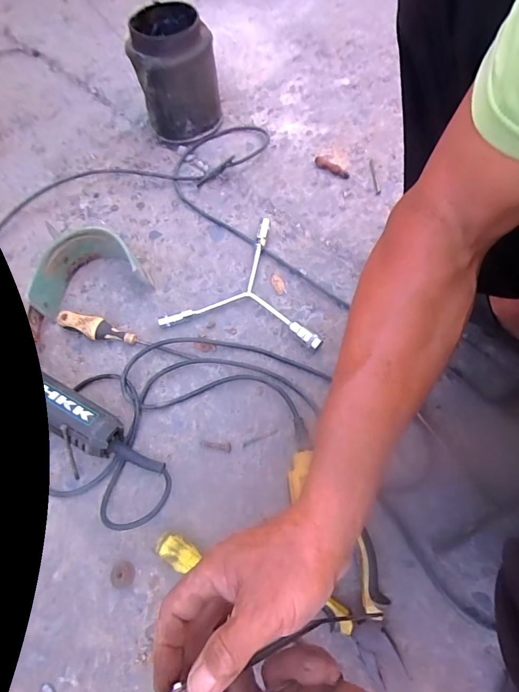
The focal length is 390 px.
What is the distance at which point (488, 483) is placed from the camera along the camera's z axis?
1.524ft

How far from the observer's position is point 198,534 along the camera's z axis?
464mm

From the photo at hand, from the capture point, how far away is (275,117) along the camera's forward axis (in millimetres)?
775

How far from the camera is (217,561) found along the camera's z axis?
0.258 m

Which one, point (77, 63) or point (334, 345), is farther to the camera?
point (77, 63)

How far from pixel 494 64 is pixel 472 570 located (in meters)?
0.464

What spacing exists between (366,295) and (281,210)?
0.422 metres

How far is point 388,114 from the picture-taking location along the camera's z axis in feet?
2.510

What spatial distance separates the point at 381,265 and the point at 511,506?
35.4 centimetres

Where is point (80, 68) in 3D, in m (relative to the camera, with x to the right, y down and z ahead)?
(-0.401, -0.624, 0.880)

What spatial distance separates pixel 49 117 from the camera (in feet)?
2.654

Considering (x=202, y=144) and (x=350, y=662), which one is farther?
(x=202, y=144)

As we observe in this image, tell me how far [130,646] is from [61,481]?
0.200 metres

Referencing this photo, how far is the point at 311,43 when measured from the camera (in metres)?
0.873

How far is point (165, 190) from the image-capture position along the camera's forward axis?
2.284 ft

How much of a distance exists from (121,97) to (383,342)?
2.787 feet

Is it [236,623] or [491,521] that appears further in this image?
[491,521]

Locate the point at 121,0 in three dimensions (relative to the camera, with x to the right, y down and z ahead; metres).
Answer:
(-0.337, -0.840, 0.952)

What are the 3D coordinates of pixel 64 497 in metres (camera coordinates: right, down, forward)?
(-0.239, 0.186, 0.481)

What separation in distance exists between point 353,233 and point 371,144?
0.214m

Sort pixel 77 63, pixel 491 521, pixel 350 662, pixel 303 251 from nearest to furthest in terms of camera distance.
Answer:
pixel 350 662 < pixel 491 521 < pixel 303 251 < pixel 77 63

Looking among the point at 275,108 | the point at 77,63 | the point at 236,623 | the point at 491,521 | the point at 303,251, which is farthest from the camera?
the point at 77,63

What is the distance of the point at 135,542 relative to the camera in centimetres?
45.7
